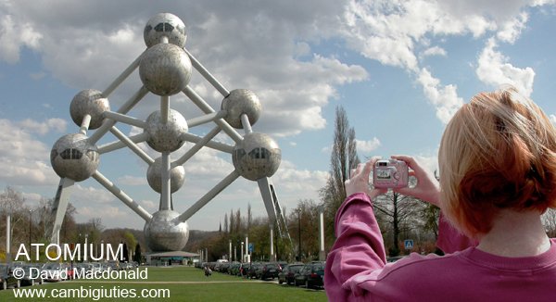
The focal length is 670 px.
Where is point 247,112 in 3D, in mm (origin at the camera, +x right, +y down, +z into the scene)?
(-1730, -2209, 38719)

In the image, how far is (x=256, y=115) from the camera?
39.3 meters

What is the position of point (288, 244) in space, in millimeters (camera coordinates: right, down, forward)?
(717, 6270, 45375)

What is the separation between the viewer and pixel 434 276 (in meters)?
1.22

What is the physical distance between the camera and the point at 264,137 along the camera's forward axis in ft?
118

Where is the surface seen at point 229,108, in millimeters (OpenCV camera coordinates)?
(-2777, -2407, 38469)

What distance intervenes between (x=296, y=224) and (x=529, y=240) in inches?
2723

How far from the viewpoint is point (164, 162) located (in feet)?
125

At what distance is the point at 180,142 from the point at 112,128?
4365 mm

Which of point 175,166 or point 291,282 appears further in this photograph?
point 175,166

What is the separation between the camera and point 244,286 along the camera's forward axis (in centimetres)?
2775

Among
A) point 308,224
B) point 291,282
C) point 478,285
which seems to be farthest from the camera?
point 308,224

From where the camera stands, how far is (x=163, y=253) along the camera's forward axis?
38.3 meters

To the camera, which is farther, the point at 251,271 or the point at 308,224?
the point at 308,224

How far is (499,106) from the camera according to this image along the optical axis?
50.9 inches

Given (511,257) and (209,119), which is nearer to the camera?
(511,257)

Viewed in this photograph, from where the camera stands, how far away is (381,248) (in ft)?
4.67

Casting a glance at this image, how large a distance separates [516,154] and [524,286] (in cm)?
24

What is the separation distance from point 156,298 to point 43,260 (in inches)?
1082

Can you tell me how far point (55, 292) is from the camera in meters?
23.6

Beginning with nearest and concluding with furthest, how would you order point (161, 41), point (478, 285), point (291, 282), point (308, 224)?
point (478, 285)
point (291, 282)
point (161, 41)
point (308, 224)

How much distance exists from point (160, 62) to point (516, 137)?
32.3m

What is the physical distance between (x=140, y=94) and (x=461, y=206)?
125ft
